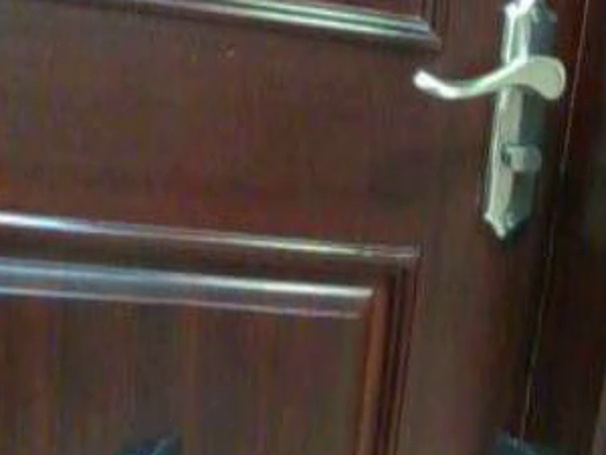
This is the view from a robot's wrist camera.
depth to the point at (x=213, y=423) (centimeters): 54.0
the point at (x=213, y=423) to the point at (x=475, y=77) straight line (centimeters): 29.8
the point at (x=475, y=77) depth value (centimeters): 51.7
